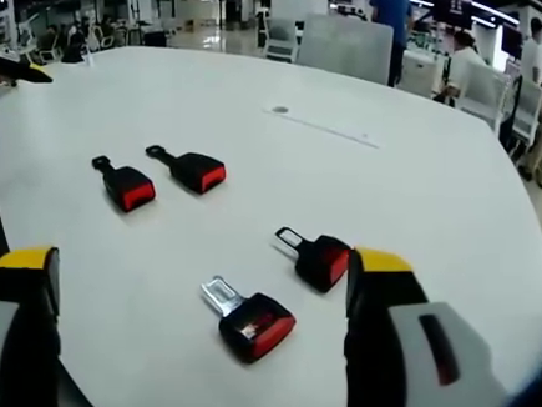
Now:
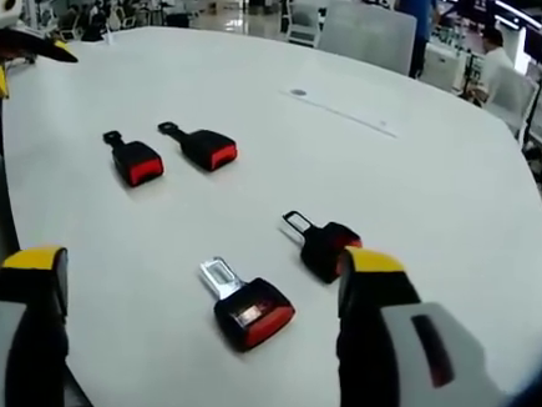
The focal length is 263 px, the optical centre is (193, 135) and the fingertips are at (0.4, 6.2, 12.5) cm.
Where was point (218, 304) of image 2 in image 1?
[222, 320]
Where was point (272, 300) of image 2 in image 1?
[273, 312]
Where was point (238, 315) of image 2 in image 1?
[243, 329]
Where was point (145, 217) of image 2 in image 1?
[140, 241]
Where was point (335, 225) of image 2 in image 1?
[326, 238]
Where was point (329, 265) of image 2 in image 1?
[323, 276]
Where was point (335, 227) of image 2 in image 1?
[327, 240]
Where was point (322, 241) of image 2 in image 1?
[314, 254]
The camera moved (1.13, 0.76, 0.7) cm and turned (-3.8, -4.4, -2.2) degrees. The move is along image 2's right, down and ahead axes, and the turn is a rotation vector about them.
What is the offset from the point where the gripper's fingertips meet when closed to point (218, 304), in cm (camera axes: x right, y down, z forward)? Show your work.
Match in image 1: (222, 320)
Lens distortion: large, but it has little effect on this depth
Without the rotation = (222, 320) rotated by (3.8, 4.4, 2.2) degrees = (234, 298)
Parallax in x = 234 - 218 = 16 px
Pixels from centre = 234 - 193 = 41 px
Depth = (focal length * move right - pixels from centre * move ahead) / parallax = (263 * 1.13 - 41 * 0.7) / 16 = (297.19 - 28.7) / 16 = 268.49 / 16 = 16.8 cm
Right of the camera ≈ 1.9 cm
Down from the camera ≈ 12.6 cm
From the fingertips = (right, down, depth) - fingertips = (1.9, 12.6, 16.8) - (0.4, 6.2, 12.5) = (1.5, 6.4, 4.3) cm
Between the fingers? no
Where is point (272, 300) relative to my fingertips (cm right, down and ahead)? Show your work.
Match in image 1: (273, 312)
Lens distortion: too large to triangulate
Depth ≈ 15.6 cm
Right of the camera ≈ 5.6 cm
Down from the camera ≈ 11.8 cm
From the fingertips = (right, down, depth) - fingertips = (5.6, 11.8, 15.6) - (0.4, 6.2, 12.5) = (5.2, 5.6, 3.1) cm
Between the fingers? no
